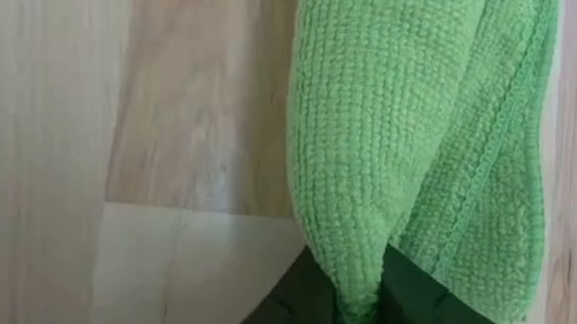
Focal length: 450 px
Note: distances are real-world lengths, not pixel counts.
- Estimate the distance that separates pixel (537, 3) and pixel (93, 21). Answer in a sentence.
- In the real scene, pixel (537, 3) and pixel (93, 21) are separated by 11.0 centimeters, point to point.
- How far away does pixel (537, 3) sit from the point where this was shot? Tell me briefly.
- The z-distance from the camera to pixel (537, 3) is 11.9 centimeters.
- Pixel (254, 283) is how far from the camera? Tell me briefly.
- The depth of pixel (254, 283) is 8.5 centimeters.
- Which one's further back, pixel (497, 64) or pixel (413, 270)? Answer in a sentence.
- Of the two, pixel (497, 64) and pixel (413, 270), the farther is pixel (497, 64).
